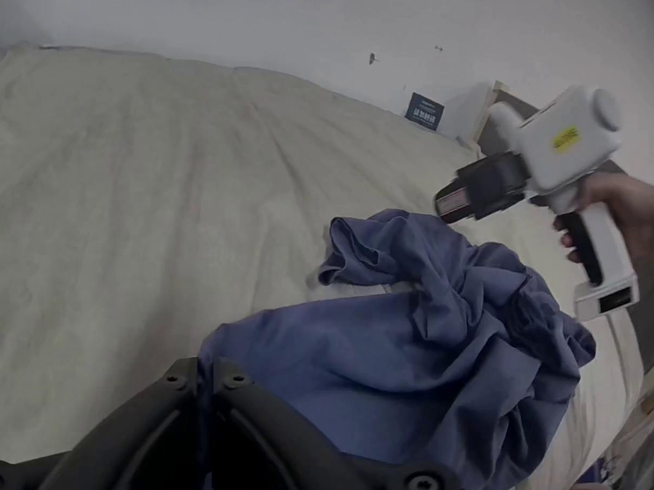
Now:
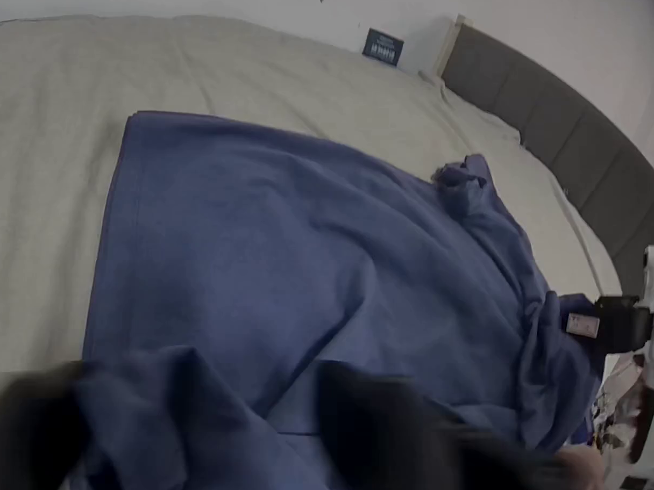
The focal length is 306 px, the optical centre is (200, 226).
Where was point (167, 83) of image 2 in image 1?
[242, 126]
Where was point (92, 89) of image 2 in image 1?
[175, 121]
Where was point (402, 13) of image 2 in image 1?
[443, 79]
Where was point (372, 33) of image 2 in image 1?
[416, 97]
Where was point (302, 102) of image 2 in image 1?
[358, 157]
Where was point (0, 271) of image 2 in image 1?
[102, 263]
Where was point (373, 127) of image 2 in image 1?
[419, 185]
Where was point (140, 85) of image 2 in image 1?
[218, 125]
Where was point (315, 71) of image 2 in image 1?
[366, 131]
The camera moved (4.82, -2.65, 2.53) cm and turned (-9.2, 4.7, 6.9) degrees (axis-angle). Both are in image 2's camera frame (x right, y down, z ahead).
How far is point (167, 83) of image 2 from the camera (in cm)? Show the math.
In image 1: (242, 126)
Lens distortion: too large to triangulate
Estimated depth ≈ 37.2 cm
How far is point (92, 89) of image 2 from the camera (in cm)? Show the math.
In image 1: (175, 121)
Lens distortion: too large to triangulate
Estimated depth ≈ 34.0 cm
